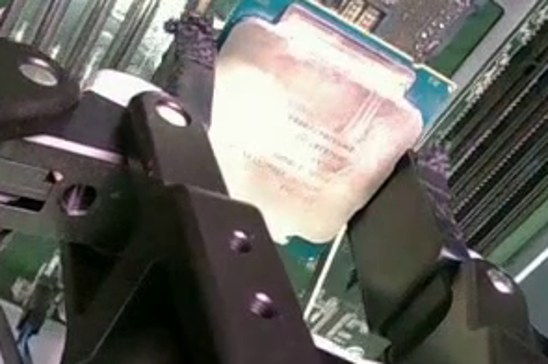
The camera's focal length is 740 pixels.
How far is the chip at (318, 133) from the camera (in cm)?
14.9
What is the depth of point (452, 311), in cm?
11.5
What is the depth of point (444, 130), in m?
0.21
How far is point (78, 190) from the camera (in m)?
0.11
